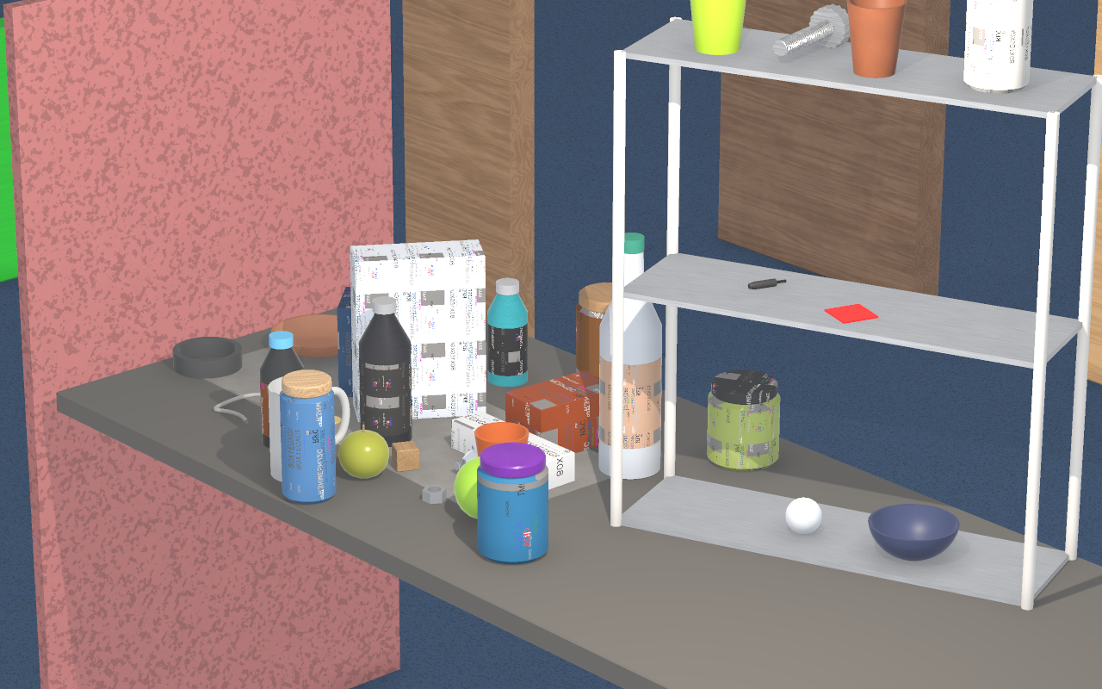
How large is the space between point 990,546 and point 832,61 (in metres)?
0.61

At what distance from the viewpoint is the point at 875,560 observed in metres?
4.21

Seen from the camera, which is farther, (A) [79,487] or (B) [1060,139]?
(B) [1060,139]

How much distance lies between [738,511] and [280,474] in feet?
1.85

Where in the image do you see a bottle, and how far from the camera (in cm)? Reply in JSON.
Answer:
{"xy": [634, 377], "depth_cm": 439.7}

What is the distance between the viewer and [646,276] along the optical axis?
13.974ft

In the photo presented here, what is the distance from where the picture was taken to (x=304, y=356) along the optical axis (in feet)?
15.77

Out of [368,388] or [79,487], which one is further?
[79,487]

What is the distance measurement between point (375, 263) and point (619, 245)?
0.46 meters

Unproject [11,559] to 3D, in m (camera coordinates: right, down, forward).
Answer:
(-0.846, 0.337, 5.697)

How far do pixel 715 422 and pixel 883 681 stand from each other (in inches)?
24.14

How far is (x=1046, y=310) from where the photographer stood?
3971 mm

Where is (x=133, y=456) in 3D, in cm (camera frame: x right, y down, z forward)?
(-56.2, 15.1, 488.2)

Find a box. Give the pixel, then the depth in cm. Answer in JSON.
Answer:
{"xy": [428, 319], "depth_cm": 457.7}

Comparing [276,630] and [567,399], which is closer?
[567,399]

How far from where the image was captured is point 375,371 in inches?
177.30

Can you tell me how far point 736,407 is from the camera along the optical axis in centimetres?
443.6

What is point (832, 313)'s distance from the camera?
13.587 ft

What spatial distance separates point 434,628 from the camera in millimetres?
5466
